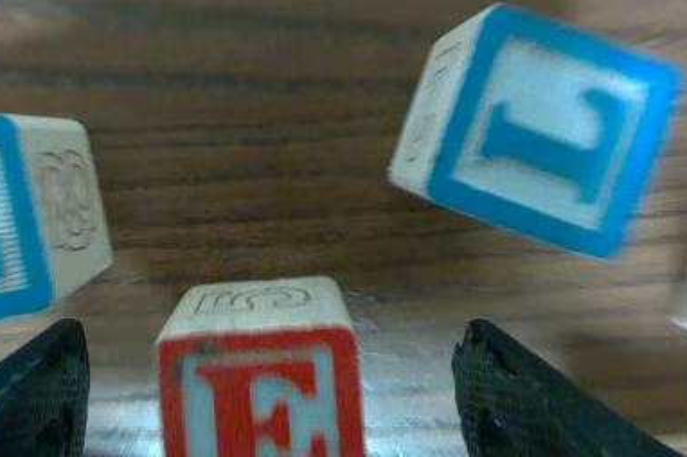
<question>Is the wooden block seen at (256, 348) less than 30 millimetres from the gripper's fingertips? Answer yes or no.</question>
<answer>yes</answer>
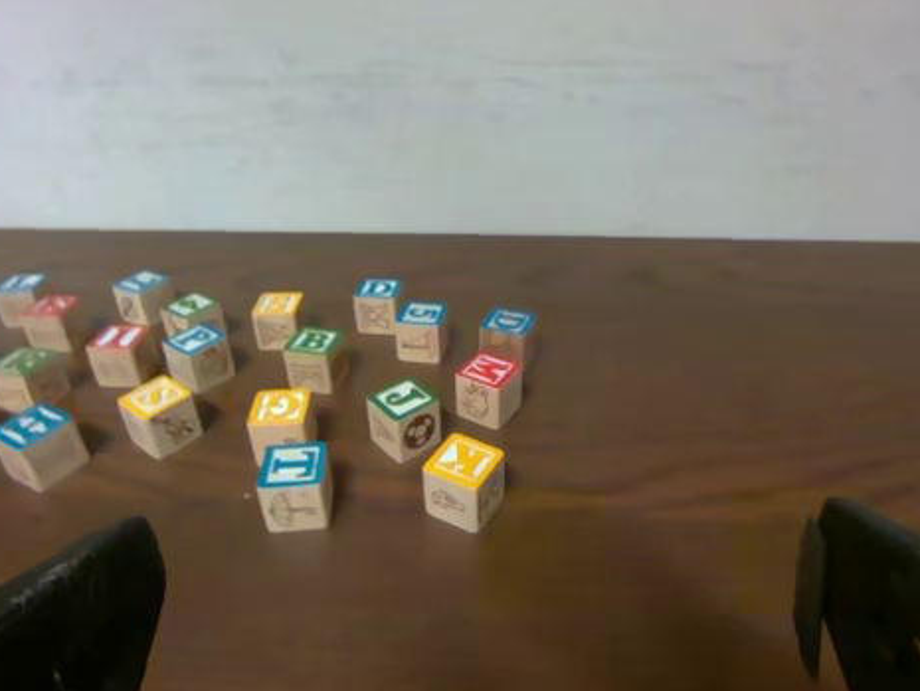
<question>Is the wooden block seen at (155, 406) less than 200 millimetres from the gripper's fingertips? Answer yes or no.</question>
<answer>no</answer>
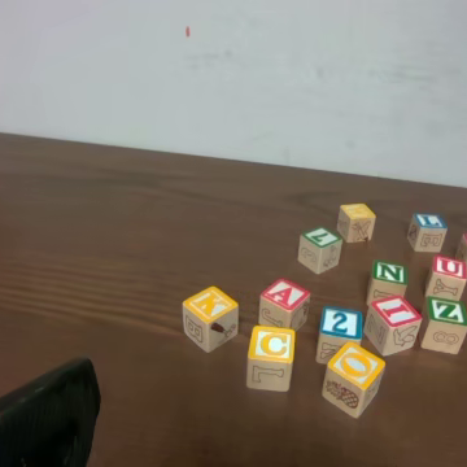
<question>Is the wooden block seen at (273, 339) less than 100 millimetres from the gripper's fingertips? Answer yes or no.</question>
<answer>no</answer>
